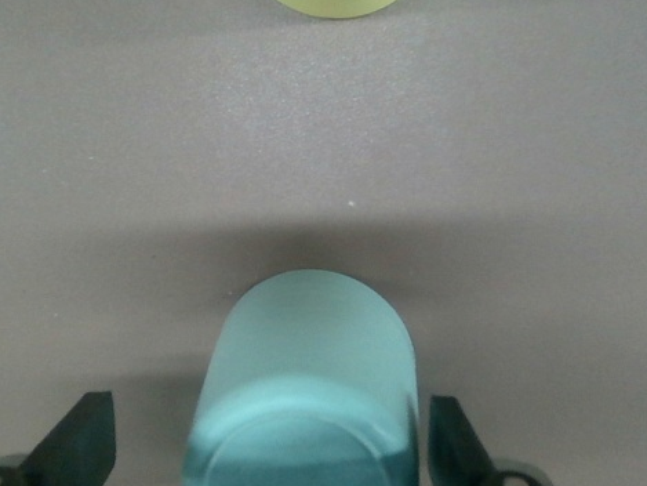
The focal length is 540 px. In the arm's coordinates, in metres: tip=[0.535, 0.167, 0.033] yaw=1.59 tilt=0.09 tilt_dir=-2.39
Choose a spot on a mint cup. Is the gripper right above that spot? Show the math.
Mint cup: at (301, 450)
Spot straight below the gripper: (277, 409)
Error right in the picture ≈ 0.011 m
Error up in the picture ≈ 0.009 m, after correcting for the viewing angle (in raw pixels, the point is below the landing spot)
Picture right, in the arm's axes = (cos(yaw), sin(yaw)) = (cos(1.59), sin(1.59)) = (-0.019, 1.000)
Picture up, in the arm's axes = (-sin(yaw), cos(yaw)) = (-1.000, -0.019)
Move = error right × picture right + error up × picture up = 0.011 × (-0.019, 1.000) + 0.009 × (-1.000, -0.019) = (-0.009, 0.011) m
New position = tip + move = (0.535, 0.167) + (-0.009, 0.011) = (0.526, 0.178) m
Length of the move = √((-0.009)² + 0.011²) = 0.014 m
Lined up (within 0.02 m)? 0.014 < 0.02, so yes
